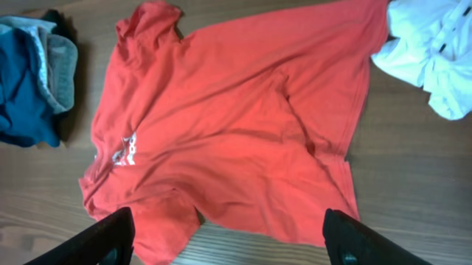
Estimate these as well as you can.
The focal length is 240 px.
depth to the red cloth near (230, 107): 18.6in
